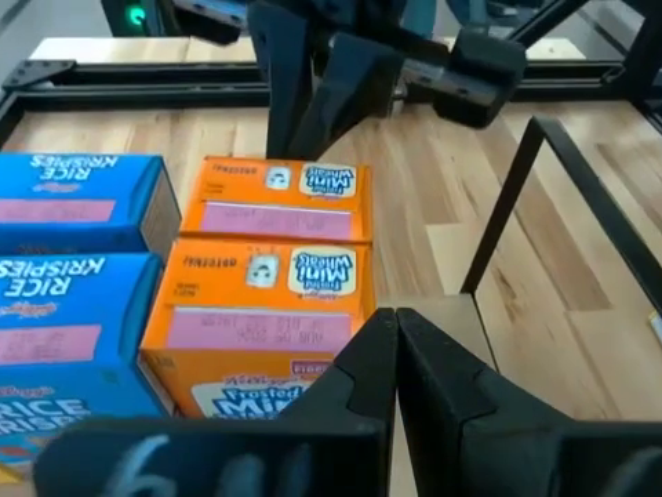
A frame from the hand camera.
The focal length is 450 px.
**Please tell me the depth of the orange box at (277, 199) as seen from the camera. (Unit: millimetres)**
Looks like 172 millimetres.

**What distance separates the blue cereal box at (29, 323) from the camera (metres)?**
Approximately 0.132 metres.

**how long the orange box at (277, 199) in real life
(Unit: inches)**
Probably 2.7 inches.

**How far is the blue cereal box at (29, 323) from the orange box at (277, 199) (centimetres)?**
Straight line: 8.8 centimetres.

